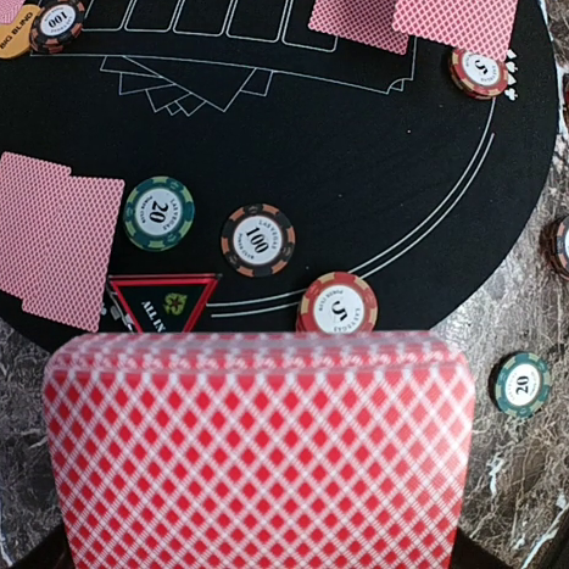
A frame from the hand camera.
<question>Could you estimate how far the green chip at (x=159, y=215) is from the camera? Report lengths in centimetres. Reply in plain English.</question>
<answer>In this image, the depth of the green chip at (x=159, y=215) is roughly 22.4 cm.</answer>
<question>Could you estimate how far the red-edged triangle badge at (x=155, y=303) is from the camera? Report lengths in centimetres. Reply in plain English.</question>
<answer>In this image, the depth of the red-edged triangle badge at (x=155, y=303) is roughly 22.9 cm.</answer>
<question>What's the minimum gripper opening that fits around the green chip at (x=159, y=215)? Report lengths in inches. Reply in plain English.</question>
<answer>Width-wise, the green chip at (x=159, y=215) comes in at 1.6 in.</answer>
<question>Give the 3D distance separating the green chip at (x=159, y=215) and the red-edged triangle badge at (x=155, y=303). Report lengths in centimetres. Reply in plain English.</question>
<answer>The red-edged triangle badge at (x=155, y=303) lies at a distance from the green chip at (x=159, y=215) of about 4.9 cm.</answer>
